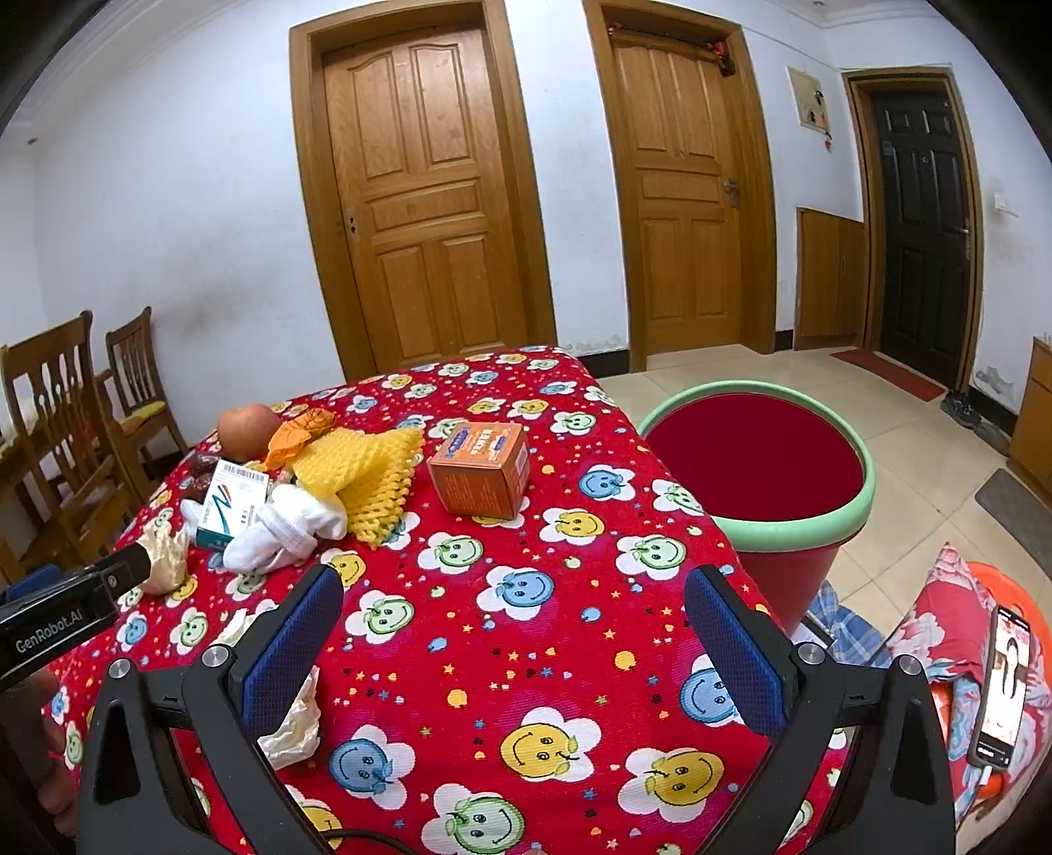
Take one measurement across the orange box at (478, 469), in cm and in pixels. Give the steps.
Physical size: about 5.9 cm
Opposite edges: (478, 423), (478, 515)
Apparent size = 515 - 423 = 92 px
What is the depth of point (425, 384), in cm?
48.6
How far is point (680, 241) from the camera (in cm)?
183.3
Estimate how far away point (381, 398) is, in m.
0.472
